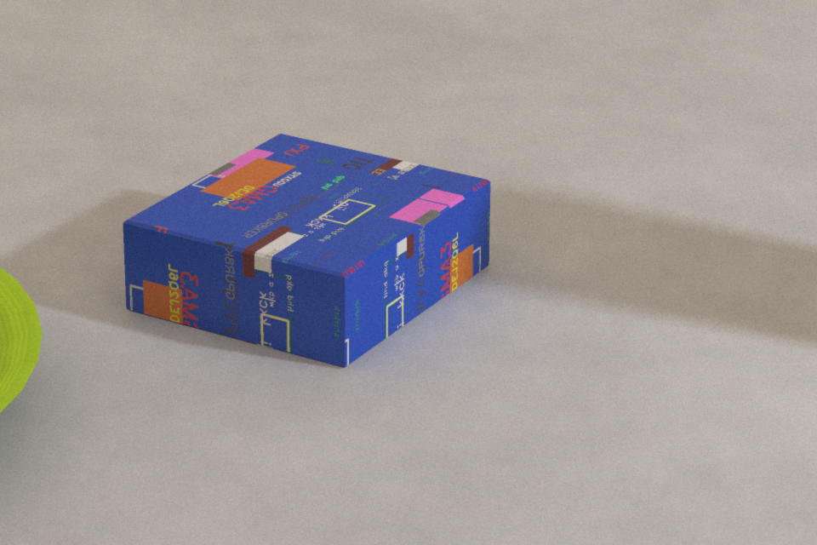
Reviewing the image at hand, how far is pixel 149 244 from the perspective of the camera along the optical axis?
0.741 m

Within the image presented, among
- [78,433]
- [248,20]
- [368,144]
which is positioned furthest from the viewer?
[248,20]

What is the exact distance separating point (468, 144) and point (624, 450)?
0.211 m

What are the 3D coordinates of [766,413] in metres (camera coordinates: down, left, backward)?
(0.036, -0.091, -0.699)

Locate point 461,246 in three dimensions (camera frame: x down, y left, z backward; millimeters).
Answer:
(-7, -15, -764)

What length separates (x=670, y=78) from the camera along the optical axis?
92.7 cm

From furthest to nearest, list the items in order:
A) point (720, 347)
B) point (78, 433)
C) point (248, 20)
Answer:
point (248, 20) → point (720, 347) → point (78, 433)

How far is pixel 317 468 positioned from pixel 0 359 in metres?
0.085

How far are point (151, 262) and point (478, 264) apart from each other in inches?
3.75

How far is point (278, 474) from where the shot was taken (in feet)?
2.190

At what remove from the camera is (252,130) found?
34.66 inches

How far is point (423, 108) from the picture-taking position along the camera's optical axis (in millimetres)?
900

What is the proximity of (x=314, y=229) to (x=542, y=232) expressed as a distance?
0.094 m

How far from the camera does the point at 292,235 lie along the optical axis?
733mm

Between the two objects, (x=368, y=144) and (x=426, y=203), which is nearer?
(x=426, y=203)

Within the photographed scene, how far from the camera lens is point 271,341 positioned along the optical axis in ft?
2.396

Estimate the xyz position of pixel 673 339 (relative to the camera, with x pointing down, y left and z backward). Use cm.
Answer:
(1.8, -7.1, -73.9)

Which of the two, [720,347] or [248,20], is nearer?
[720,347]

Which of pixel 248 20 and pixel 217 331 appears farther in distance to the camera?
pixel 248 20

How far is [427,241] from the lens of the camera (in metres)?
0.746

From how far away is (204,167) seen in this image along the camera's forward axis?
2.793 ft

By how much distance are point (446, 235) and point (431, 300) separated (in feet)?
0.060

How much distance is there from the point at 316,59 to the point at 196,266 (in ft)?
0.728
